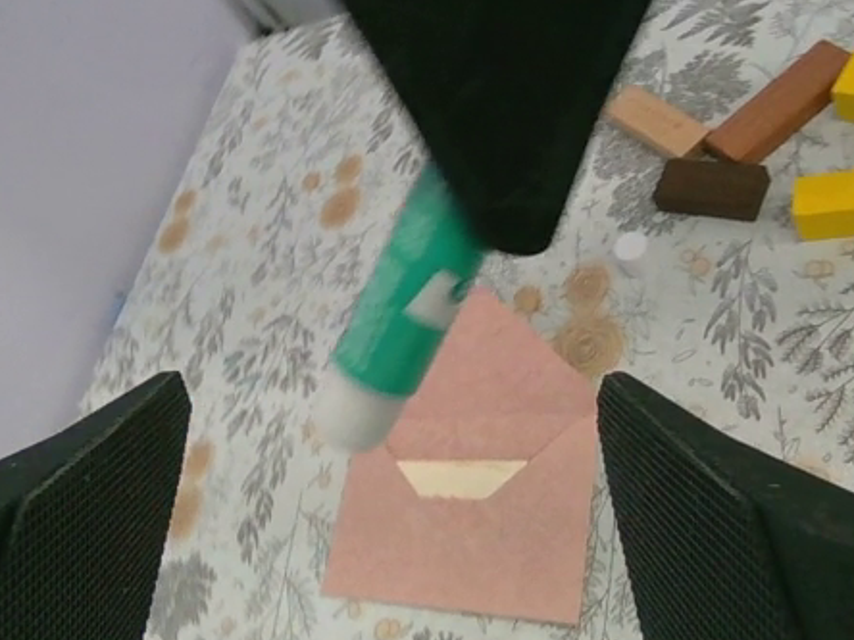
Operator: how much further does the gripper need to advance to be level with the salmon-pink envelope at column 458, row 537
Measure in cm.
Robot: 10.3 centimetres
Operator: Can you confirm the salmon-pink envelope lies to the right of the end effector? (Y/N)
Robot: Y
Operator: How much do the fingers need to go left or right to get in line with the glue stick? Measure in cm.
Robot: 0.3 centimetres right
Operator: Can you confirm the jaws are lined up with the small round white cap at column 356, row 414 to within 1 centimetre? (Y/N)
Robot: N
Operator: How far ahead of the fingertips, along the approach axis, is the glue stick? Measure in cm.
Robot: 1.6 centimetres
